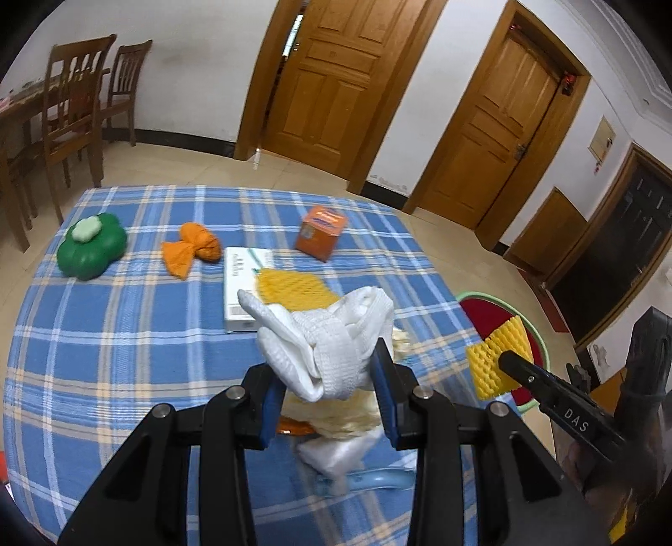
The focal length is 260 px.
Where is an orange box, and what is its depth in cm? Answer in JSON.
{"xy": [323, 224], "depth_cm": 29.0}
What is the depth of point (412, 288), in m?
0.333
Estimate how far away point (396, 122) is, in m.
1.436
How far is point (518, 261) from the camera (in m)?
2.091
